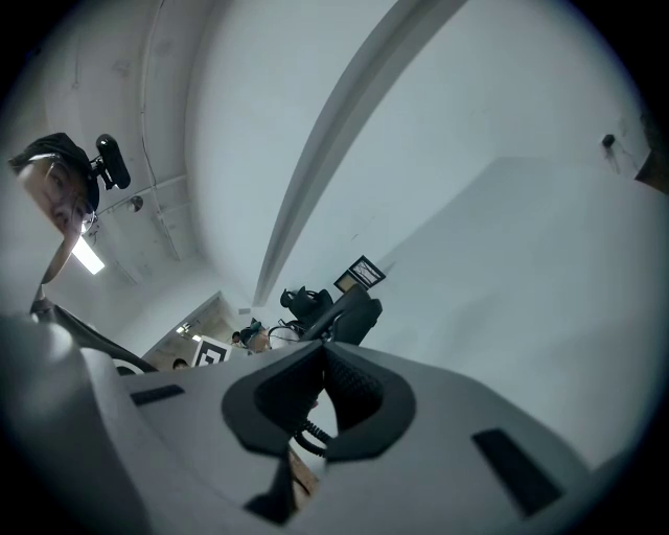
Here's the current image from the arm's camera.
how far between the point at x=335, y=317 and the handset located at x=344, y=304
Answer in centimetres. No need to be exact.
2
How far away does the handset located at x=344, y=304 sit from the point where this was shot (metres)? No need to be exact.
0.19
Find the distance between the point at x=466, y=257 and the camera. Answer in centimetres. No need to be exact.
31
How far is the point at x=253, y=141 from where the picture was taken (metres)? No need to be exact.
0.75
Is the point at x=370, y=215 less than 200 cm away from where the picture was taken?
yes
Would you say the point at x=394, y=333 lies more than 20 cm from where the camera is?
yes
